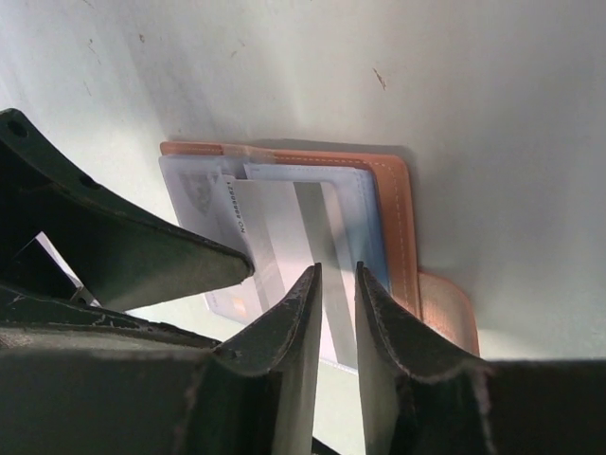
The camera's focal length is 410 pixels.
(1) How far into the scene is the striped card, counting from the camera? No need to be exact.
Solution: 0.16 m.
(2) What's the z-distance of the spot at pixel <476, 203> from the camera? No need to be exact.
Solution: 0.11 m.
